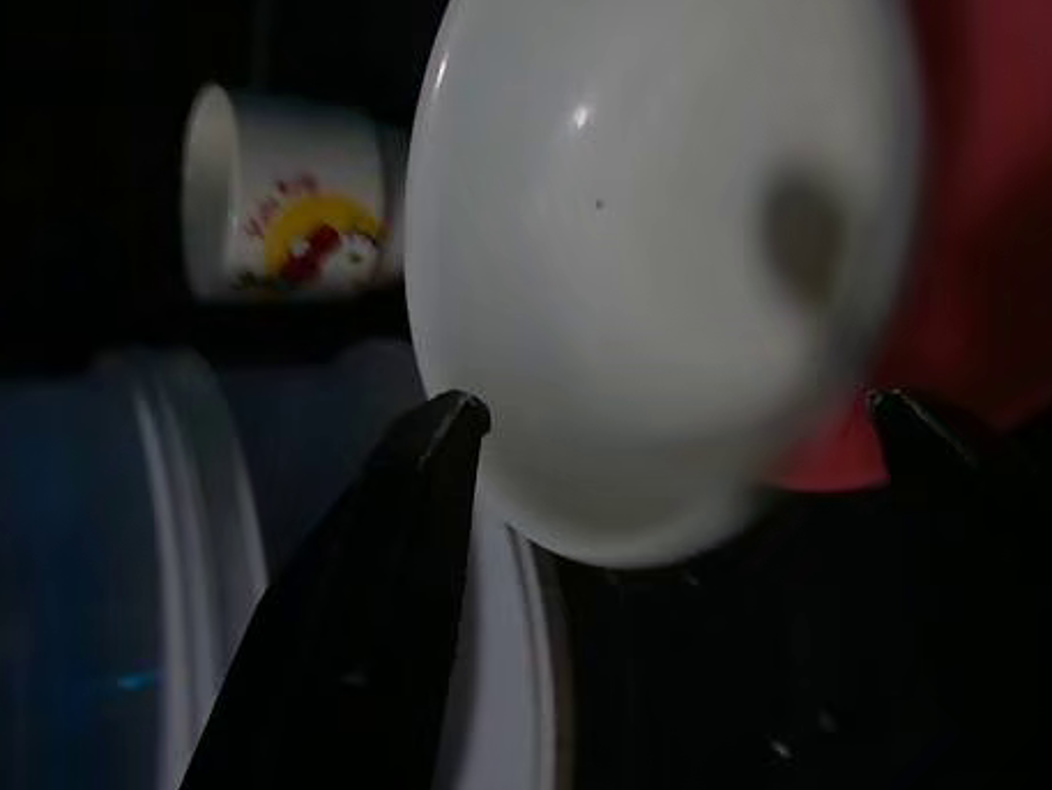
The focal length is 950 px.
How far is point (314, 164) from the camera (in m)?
0.351
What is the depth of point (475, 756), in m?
0.319
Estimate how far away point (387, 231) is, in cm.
37.1
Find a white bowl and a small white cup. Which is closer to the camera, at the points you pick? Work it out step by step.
White bowl: pixel (675, 47), depth ≈ 22.7 cm
Small white cup: pixel (291, 185), depth ≈ 34.4 cm
Compare the depths: 22.7 < 34.4
Closer to the camera: white bowl
